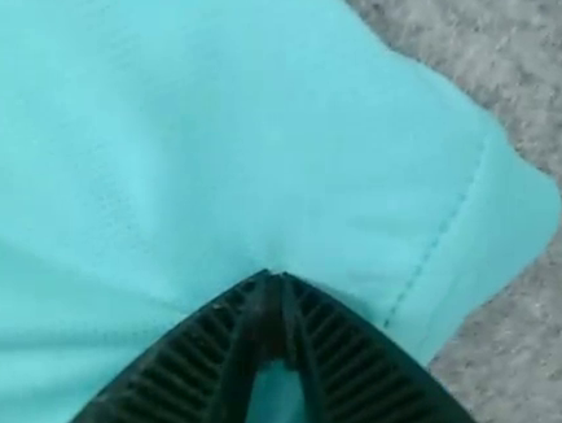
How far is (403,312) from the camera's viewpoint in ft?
0.422

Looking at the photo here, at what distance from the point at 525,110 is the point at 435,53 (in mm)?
24

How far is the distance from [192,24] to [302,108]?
0.086 ft

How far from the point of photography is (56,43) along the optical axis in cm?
11.0

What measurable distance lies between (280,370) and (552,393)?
2.79 inches

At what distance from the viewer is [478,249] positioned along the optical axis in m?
0.129

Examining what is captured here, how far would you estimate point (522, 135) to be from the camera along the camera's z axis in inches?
4.94

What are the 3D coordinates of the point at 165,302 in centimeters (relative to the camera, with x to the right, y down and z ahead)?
(-2.4, 1.9, 12.4)

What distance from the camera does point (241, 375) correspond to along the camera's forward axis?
109mm

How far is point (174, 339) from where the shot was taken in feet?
0.351

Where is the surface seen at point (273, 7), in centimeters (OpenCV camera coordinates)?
(-0.1, -3.8, 11.2)

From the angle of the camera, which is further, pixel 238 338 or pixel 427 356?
pixel 427 356

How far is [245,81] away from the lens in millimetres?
116

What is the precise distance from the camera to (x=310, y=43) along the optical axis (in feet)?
0.377

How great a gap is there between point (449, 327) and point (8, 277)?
94mm

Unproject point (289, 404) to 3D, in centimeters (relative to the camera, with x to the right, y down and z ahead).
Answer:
(0.2, 4.3, 13.0)

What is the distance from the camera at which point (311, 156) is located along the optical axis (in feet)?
0.401

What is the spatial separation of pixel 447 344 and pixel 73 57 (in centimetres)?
10.0

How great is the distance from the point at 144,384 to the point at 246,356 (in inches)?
0.91
